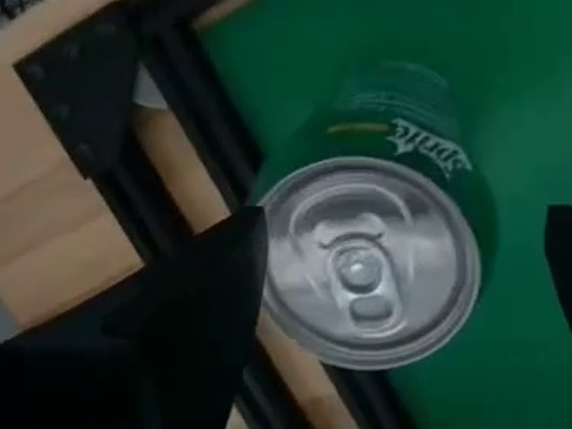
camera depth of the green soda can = 4.5 inches
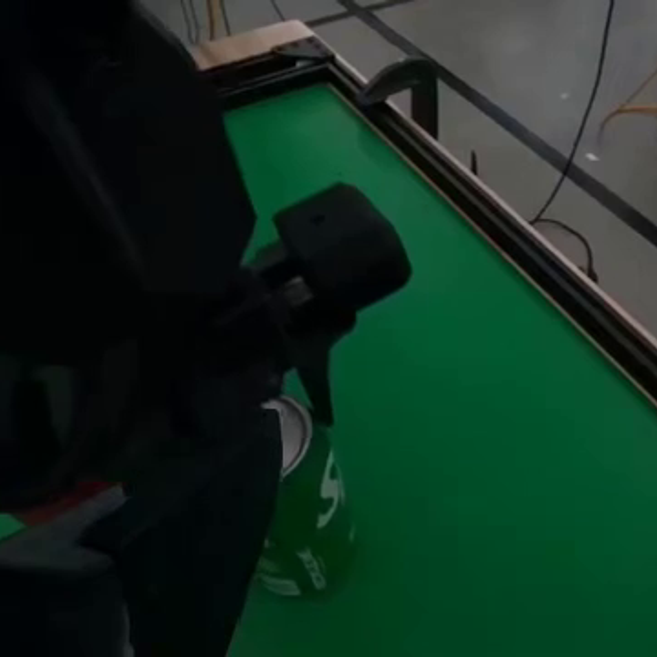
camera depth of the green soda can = 12.0 inches
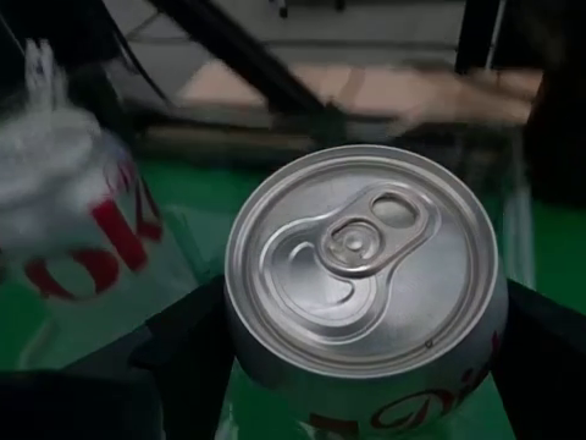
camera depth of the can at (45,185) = 5.1 inches
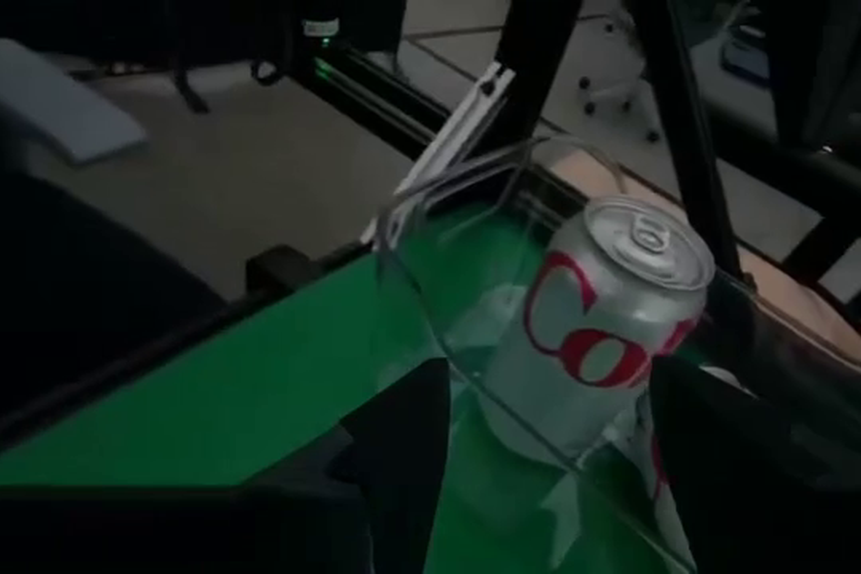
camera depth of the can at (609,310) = 7.2 inches
